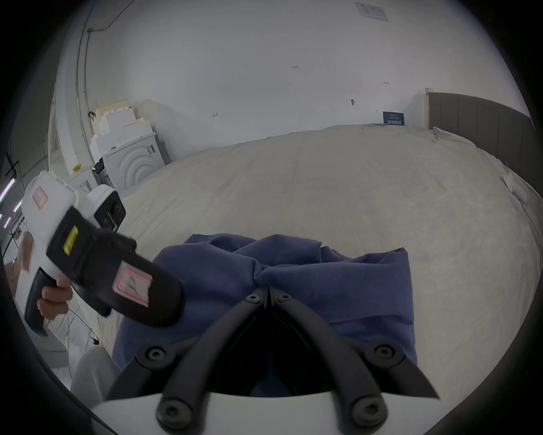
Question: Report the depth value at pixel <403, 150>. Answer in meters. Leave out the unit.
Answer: 0.339

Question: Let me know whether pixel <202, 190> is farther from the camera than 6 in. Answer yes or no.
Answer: Yes.

